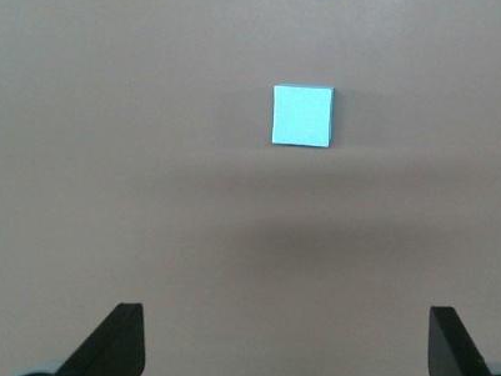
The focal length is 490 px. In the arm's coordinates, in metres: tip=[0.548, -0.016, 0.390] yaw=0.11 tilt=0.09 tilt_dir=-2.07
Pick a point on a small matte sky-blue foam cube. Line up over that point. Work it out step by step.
Small matte sky-blue foam cube: pixel (302, 108)
Where the gripper would land: (326, 138)
Offset right in the picture ~ -0.024 m
Offset up in the picture ~ 0.032 m
Picture right, in the arm's axes = (cos(yaw), sin(yaw)) = (cos(0.11), sin(0.11)) = (0.994, 0.110)
Picture up, in the arm's axes = (-sin(yaw), cos(yaw)) = (-0.110, 0.994)
Move = offset right * picture right + offset up * picture up = -0.024 * (0.994, 0.110) + 0.032 * (-0.110, 0.994) = (-0.027, 0.029) m
Target = tip + move = (0.548, -0.016) + (-0.027, 0.029) = (0.521, 0.013) m
Distance to move = sqrt((-0.027)**2 + 0.029**2) = 0.040 m
Lined up already (within 0.02 m)? 0.040 >= 0.02, so no
